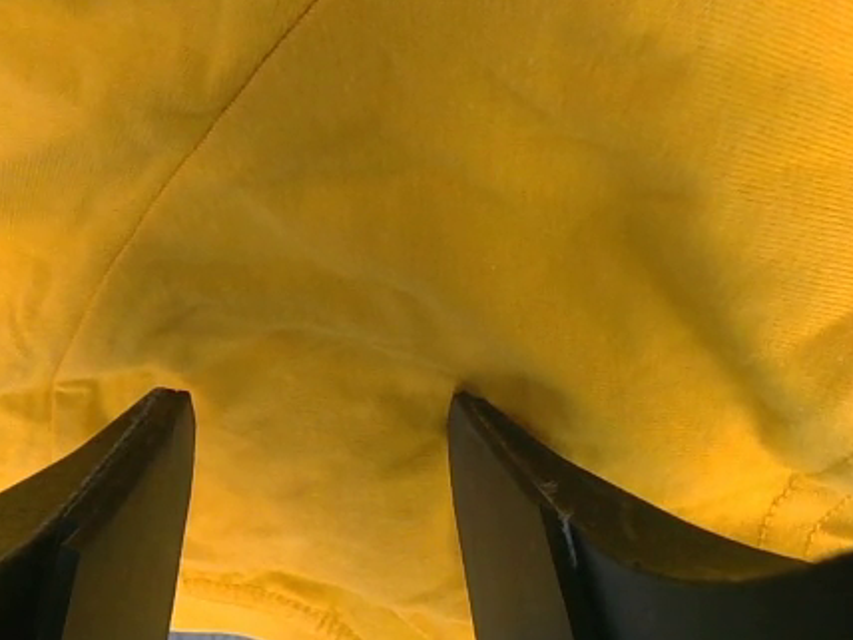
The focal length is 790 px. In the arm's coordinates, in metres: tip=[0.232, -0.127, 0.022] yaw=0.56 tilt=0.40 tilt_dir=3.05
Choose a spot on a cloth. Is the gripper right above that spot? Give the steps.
Cloth: pixel (319, 130)
Where the gripper would land: (319, 409)
Gap right in the image ≈ 0.003 m
Gap up in the image ≈ 0.061 m
Image right, in the arm's axes = (cos(yaw), sin(yaw)) = (cos(0.56), sin(0.56)) = (0.847, 0.531)
Image up, in the arm's axes = (-sin(yaw), cos(yaw)) = (-0.531, 0.847)
Move = gap right × image right + gap up × image up = 0.003 × (0.847, 0.531) + 0.061 × (-0.531, 0.847) = (-0.030, 0.053) m
Target = tip + move = (0.232, -0.127) + (-0.030, 0.053) = (0.202, -0.074) m
Length of the move = √((-0.030)² + 0.053²) = 0.061 m
Lined up (within 0.02 m)? 0.061 ≥ 0.02, so no
